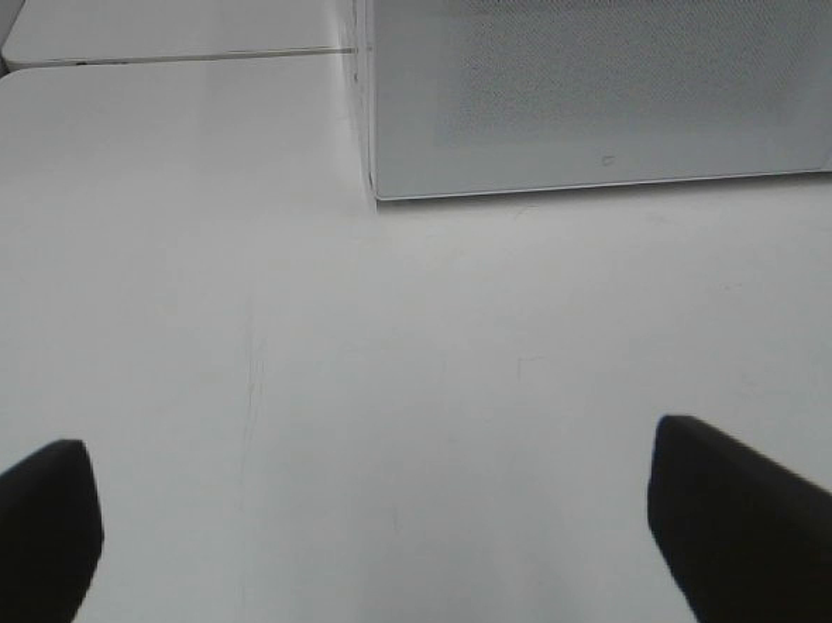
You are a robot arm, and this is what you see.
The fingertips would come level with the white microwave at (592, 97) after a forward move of 38.4 cm.
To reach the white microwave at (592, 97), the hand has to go right.
